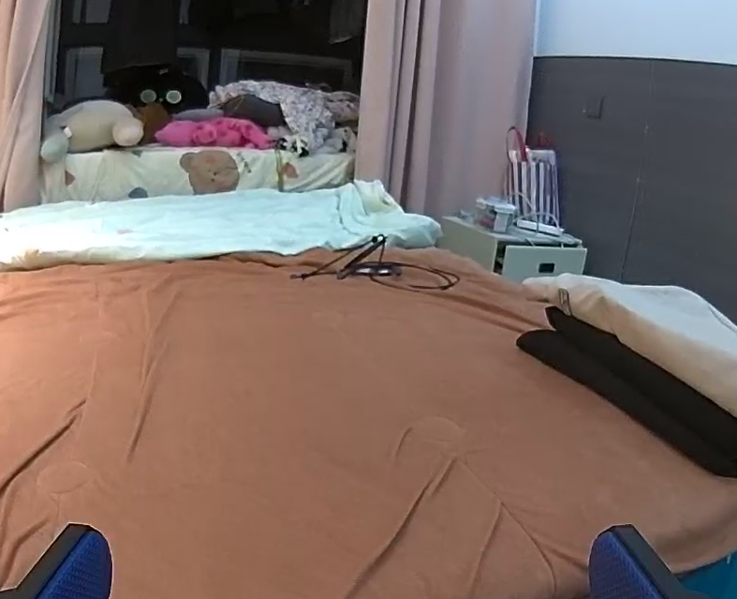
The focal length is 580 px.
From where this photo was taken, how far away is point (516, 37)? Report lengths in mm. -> 1901 mm
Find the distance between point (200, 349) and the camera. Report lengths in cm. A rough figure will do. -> 72 cm
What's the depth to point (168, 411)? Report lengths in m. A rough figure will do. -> 0.56 m
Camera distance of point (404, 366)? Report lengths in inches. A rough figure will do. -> 29 in
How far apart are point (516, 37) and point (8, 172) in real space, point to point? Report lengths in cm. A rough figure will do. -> 175 cm
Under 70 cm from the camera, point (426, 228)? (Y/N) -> N
